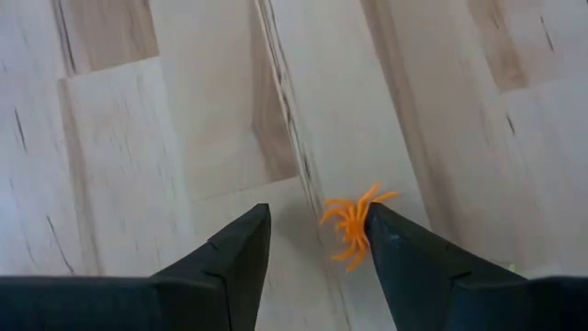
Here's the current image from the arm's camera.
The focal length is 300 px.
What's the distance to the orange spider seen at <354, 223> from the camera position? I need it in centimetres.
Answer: About 10.9 cm
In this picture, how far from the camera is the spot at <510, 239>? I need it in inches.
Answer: About 4.2 in
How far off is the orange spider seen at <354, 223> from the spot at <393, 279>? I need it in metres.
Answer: About 0.027 m
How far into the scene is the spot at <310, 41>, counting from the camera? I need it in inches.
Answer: About 4.6 in
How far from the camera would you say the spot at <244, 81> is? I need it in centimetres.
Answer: About 11.5 cm
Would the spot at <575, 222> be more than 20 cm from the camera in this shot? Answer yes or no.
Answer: No
